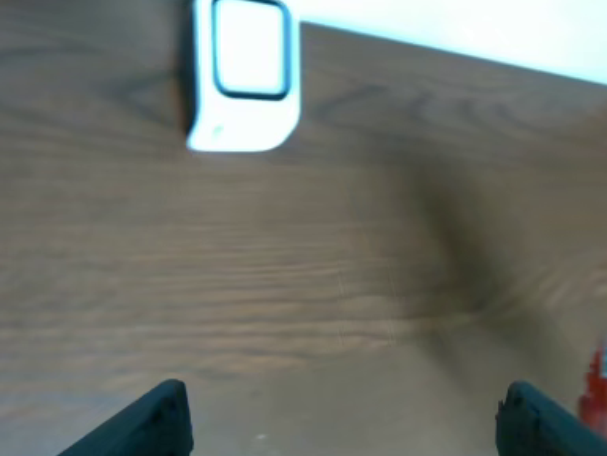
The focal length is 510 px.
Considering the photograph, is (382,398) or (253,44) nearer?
(253,44)

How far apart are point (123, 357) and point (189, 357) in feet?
0.167

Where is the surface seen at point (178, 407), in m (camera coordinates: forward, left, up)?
(0.094, 0.022, -0.033)

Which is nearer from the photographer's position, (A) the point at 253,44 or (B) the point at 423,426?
(A) the point at 253,44

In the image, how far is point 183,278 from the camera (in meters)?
0.435

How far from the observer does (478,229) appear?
2.030ft

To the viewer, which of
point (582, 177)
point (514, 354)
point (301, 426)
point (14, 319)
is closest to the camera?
point (14, 319)

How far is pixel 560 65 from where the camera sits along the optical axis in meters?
0.754

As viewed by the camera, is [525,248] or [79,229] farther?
[525,248]

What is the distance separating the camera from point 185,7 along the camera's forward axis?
1.614ft

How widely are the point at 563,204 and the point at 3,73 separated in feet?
2.255

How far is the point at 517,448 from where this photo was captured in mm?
84

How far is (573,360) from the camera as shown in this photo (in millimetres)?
655

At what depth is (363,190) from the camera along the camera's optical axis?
546 mm

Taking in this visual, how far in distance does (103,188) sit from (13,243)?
0.075m

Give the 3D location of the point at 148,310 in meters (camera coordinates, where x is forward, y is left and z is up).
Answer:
(0.416, 0.122, -0.065)

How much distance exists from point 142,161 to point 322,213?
0.576ft

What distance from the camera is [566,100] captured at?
30.83 inches

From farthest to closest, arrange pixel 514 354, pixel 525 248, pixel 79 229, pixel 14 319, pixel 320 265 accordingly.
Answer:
pixel 525 248 > pixel 514 354 > pixel 320 265 > pixel 79 229 > pixel 14 319

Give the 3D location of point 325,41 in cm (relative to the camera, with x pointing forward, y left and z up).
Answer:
(56.7, -2.5, 20.6)

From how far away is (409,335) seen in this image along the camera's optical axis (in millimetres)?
533

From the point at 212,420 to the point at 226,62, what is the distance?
0.289 meters

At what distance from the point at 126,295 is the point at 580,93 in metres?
0.767
